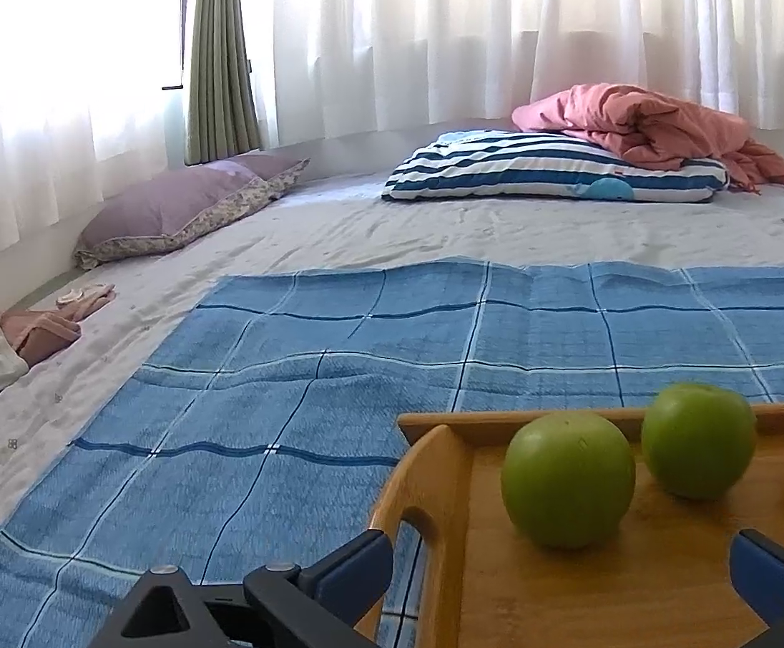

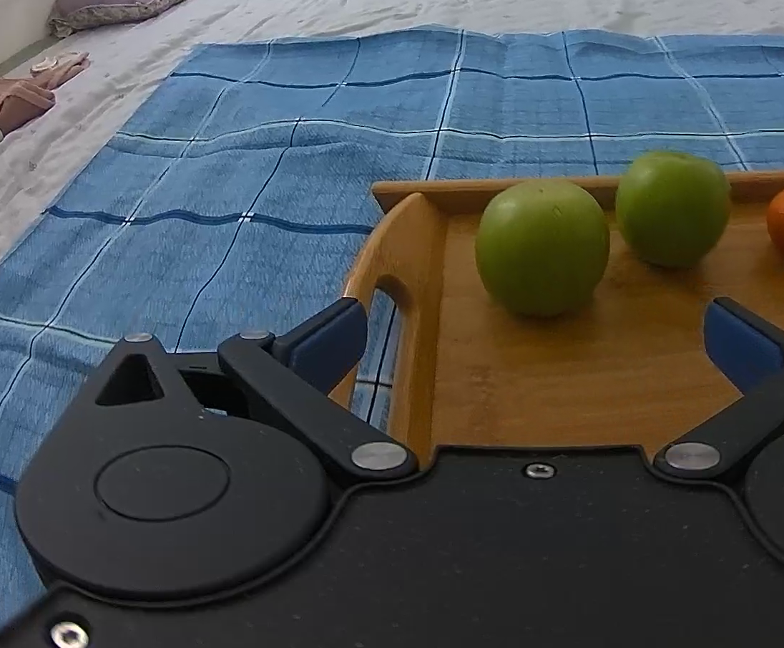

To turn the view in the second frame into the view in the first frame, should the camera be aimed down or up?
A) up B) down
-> A
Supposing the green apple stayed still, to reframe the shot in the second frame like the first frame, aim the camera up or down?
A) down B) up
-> B
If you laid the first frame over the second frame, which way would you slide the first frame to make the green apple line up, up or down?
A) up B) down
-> A
